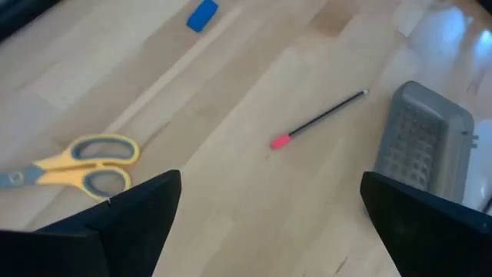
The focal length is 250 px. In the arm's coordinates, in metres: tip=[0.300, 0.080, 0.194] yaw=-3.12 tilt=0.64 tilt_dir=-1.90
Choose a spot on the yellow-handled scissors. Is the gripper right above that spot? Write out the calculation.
Yellow-handled scissors: pixel (73, 161)
Spot straight below the gripper: (215, 196)
Gap right in the picture ≈ -0.155 m
Gap up in the picture ≈ 0.036 m
Picture right, in the arm's axes = (cos(yaw), sin(yaw)) = (cos(-3.12), sin(-3.12)) = (-1.000, -0.022)
Picture up, in the arm's axes = (-sin(yaw), cos(yaw)) = (0.022, -1.000)
Move = gap right · picture right + gap up · picture up = -0.155 · (-1.000, -0.022) + 0.036 · (0.022, -1.000) = (0.156, -0.033) m
New position = tip + move = (0.300, 0.080) + (0.156, -0.033) = (0.456, 0.047) m
Distance to move = √(0.156² + (-0.033)²) = 0.159 m
Lined up (within 0.02 m)? 0.159 ≥ 0.02, so no
